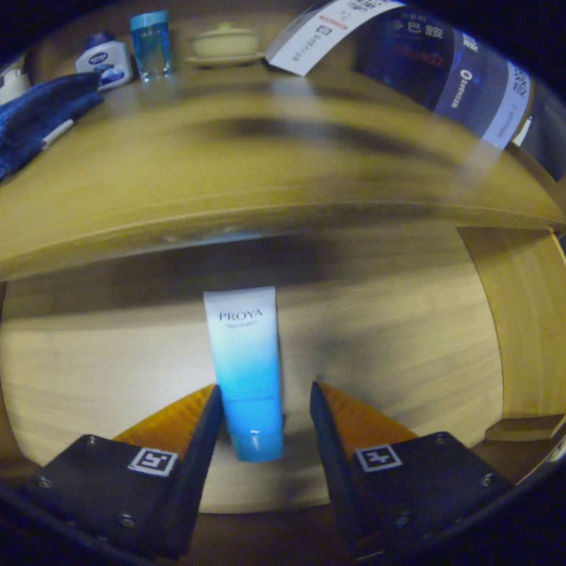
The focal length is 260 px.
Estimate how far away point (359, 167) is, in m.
0.074
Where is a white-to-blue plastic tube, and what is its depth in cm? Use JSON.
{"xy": [246, 369], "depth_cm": 14.7}
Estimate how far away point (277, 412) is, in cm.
14.1
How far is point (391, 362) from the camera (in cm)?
16.6
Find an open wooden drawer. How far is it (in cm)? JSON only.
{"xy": [73, 369], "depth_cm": 15.4}
